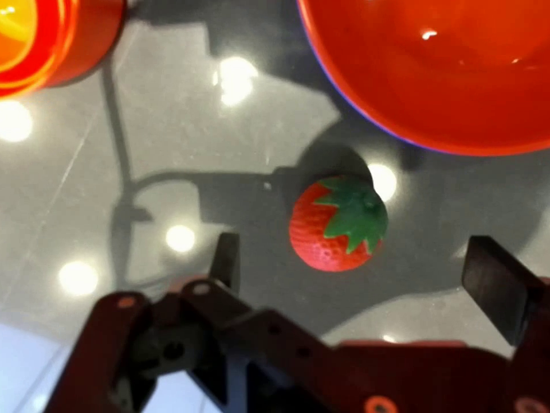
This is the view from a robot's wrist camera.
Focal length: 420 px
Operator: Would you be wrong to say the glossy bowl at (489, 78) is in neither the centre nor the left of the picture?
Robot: no
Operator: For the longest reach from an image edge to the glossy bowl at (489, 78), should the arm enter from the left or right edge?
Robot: left
